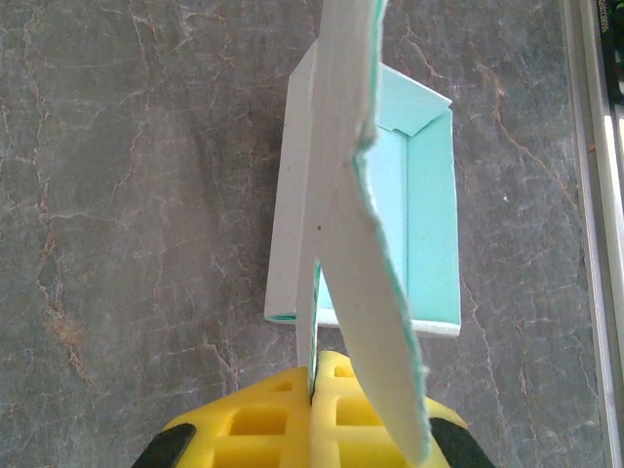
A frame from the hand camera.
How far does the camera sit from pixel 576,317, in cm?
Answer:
29.3 centimeters
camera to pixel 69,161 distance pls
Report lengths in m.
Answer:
0.216 meters
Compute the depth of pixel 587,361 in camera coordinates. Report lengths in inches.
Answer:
11.3 inches
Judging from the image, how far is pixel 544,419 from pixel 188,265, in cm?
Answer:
26.3 centimeters
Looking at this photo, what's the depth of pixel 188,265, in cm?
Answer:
22.1 centimeters
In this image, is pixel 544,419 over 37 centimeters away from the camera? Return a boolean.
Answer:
false
